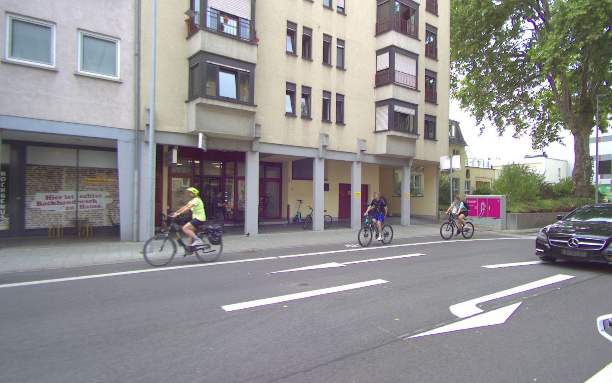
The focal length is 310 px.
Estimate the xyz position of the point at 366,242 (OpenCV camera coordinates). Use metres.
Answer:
(2.02, 1.59, 10.83)

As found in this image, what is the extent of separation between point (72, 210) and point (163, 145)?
167 inches

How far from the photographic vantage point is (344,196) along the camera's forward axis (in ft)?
63.0

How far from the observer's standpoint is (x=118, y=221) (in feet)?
34.7

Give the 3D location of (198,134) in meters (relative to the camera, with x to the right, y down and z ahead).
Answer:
(-3.86, -2.00, 11.03)

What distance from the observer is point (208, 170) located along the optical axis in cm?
1563

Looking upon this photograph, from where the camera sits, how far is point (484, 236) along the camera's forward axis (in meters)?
12.5

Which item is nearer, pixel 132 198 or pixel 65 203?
pixel 132 198

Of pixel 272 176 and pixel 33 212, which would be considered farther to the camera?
pixel 272 176

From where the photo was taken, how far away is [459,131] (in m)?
38.9

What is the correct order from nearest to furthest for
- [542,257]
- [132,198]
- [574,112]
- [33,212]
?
[542,257] < [132,198] < [33,212] < [574,112]

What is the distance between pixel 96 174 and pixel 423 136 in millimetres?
16949

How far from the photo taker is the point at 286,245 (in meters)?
9.98

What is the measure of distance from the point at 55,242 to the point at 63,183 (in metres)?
3.51

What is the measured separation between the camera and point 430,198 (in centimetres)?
2144

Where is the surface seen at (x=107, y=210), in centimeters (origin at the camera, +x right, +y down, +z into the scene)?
(-832, 67, 1297)

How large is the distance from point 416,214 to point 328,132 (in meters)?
10.4

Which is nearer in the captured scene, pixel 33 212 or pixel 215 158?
pixel 33 212

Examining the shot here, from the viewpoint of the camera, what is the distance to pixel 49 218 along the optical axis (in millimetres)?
11988

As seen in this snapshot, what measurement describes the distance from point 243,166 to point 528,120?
33.5 metres

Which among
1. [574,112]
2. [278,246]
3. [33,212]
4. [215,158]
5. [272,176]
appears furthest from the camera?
[574,112]

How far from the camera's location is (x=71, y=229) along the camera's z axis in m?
12.1

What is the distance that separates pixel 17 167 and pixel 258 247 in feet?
31.6
